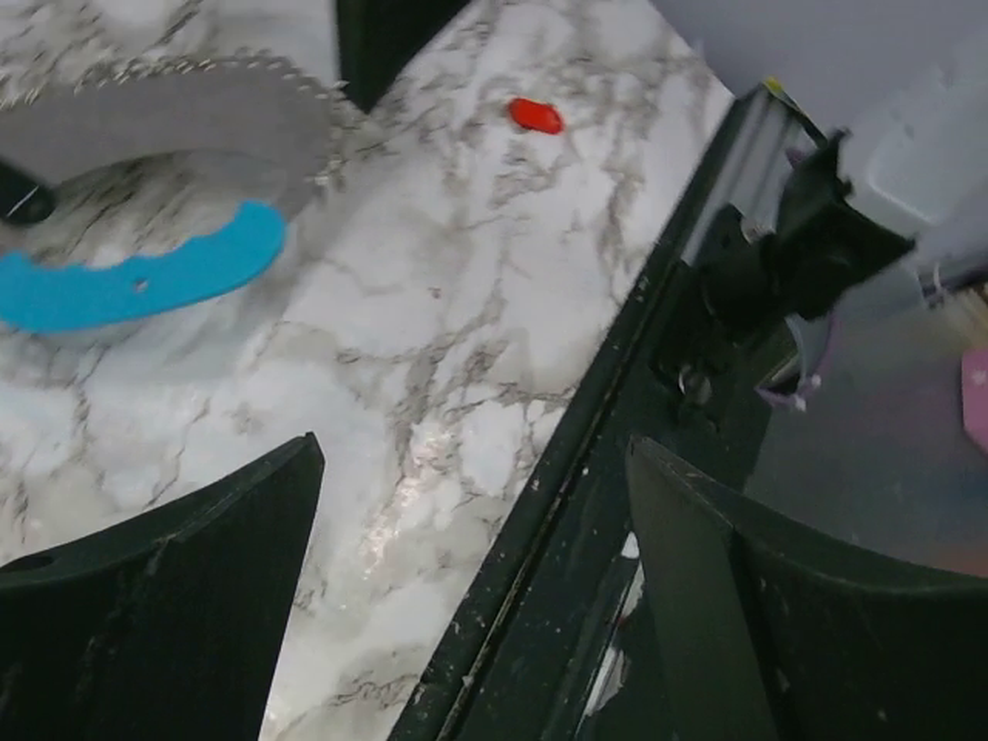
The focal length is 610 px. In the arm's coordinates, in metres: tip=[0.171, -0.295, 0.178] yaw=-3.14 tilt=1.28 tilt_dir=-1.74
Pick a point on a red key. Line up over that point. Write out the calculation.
Red key: at (533, 115)
Spot straight below the gripper: (309, 526)
Gap right in the picture ≈ 0.125 m
Gap up in the picture ≈ 0.298 m
Picture right, in the arm's axes = (cos(yaw), sin(yaw)) = (cos(-3.14), sin(-3.14)) = (-1.000, -0.002)
Picture up, in the arm's axes = (-sin(yaw), cos(yaw)) = (0.002, -1.000)
Move = gap right * picture right + gap up * picture up = 0.125 * (-1.000, -0.002) + 0.298 * (0.002, -1.000) = (-0.124, -0.298) m
Target = tip + move = (0.171, -0.295) + (-0.124, -0.298) = (0.047, -0.593) m
Distance to move = sqrt((-0.124)^2 + (-0.298)^2) = 0.323 m
Lined up before the move (within 0.02 m)? 0.323 >= 0.02, so no
